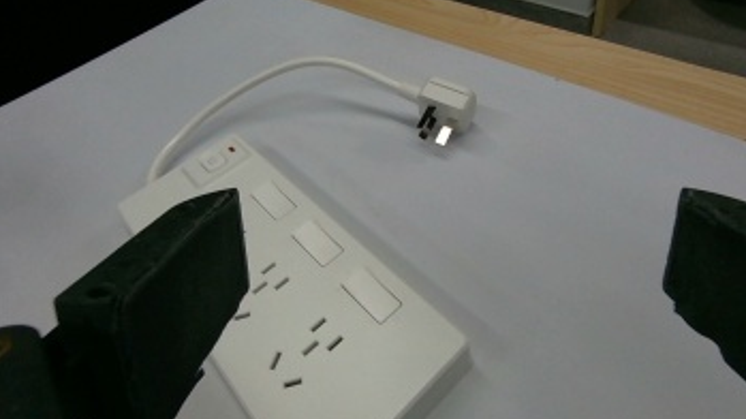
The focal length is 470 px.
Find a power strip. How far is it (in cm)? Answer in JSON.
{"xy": [340, 355], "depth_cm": 19.9}
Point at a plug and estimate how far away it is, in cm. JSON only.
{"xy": [447, 101], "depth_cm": 29.6}
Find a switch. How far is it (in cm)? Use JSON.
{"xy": [362, 287], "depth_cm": 22.1}
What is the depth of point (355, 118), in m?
0.35
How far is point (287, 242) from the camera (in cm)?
24.5
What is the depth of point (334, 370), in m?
0.20
